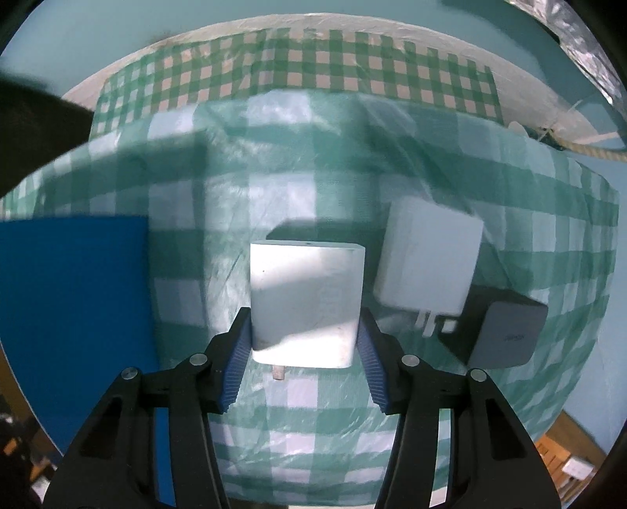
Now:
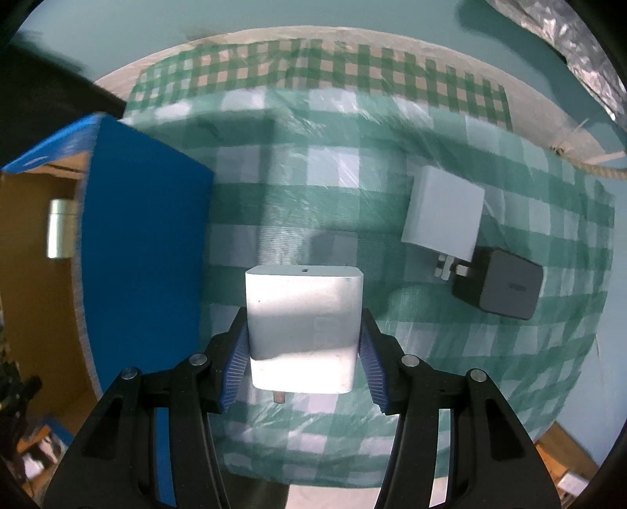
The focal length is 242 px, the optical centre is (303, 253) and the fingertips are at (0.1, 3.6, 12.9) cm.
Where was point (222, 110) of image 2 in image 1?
[149, 139]
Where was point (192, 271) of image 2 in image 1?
[142, 333]
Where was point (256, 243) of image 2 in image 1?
[202, 299]
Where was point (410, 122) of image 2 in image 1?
[383, 128]
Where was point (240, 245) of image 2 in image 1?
[186, 302]
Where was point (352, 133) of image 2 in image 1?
[304, 152]
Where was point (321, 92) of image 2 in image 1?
[263, 99]
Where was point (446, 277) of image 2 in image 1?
[430, 332]
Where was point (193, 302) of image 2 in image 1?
[150, 359]
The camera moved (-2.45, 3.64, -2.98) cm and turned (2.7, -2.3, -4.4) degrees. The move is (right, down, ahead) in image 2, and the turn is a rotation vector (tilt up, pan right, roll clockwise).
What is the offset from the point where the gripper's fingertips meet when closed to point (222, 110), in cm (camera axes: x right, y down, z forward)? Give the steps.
In image 1: (149, 139)
Lens distortion: too large to triangulate
Estimated depth ~ 15.8 cm
Right of the camera ~ -6.3 cm
Down from the camera ~ -11.2 cm
Offset = (right, down, depth) - fingertips = (-6.3, -11.2, 15.8) - (0.1, 3.6, 12.9) = (-6.4, -14.8, 2.9) cm
Would closing now pinch that exact spot? no
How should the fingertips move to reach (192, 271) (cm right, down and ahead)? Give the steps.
In image 1: (142, 333)
Lens distortion: too large to triangulate
Estimated depth ~ 15.5 cm
Right of the camera ~ -7.7 cm
Down from the camera ~ 1.3 cm
Offset = (right, down, depth) - fingertips = (-7.7, 1.3, 15.5) - (0.1, 3.6, 12.9) = (-7.8, -2.3, 2.6) cm
Would closing now pinch that exact spot? no
